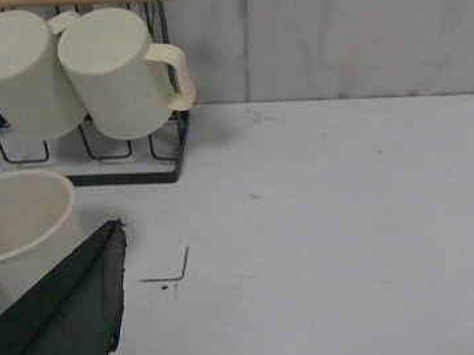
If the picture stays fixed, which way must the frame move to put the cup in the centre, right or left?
left

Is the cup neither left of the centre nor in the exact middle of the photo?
no

